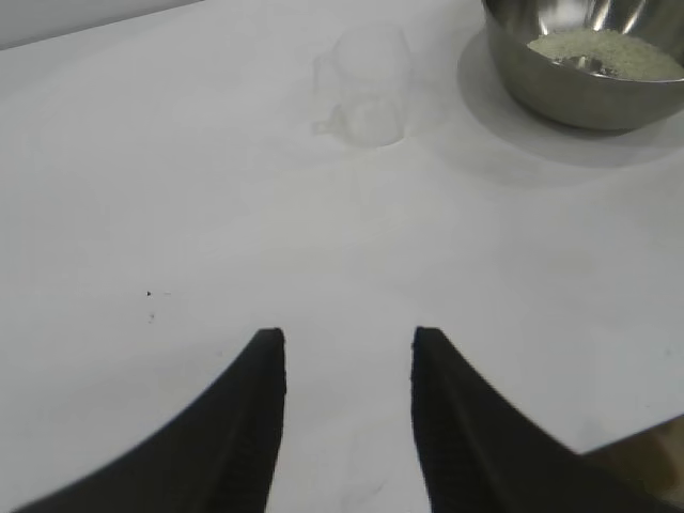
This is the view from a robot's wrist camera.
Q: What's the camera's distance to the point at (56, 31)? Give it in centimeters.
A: 61.0cm.
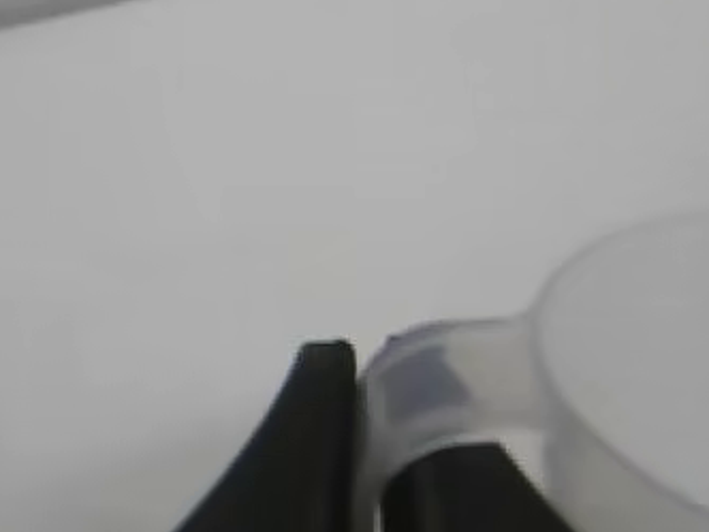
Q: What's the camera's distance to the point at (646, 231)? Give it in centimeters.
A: 26.1cm.
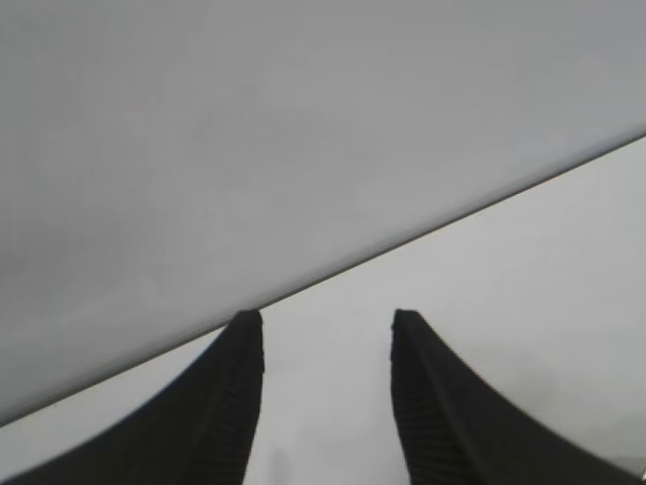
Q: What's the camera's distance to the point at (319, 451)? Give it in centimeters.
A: 31.6cm.
